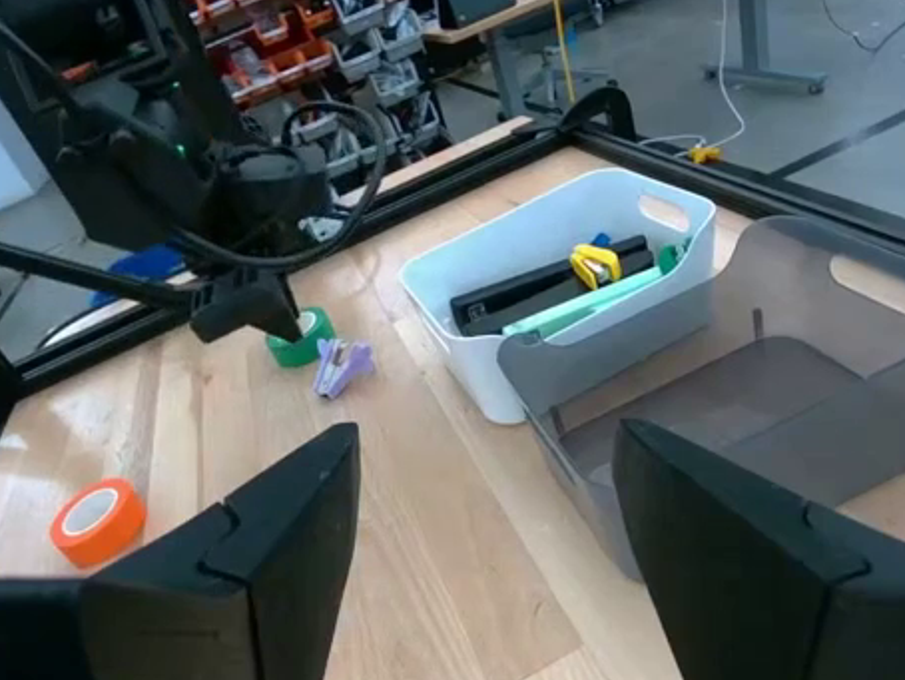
Operator: If the hand sits mid-frame, which side of it, left or right, has less room to spare because of the orange roll at (98, 521)?
Robot: Left
Operator: Assuming x increases rightward, does the orange roll at (98, 521) have a smaller x-coordinate than the image's centre pixel?
Robot: Yes
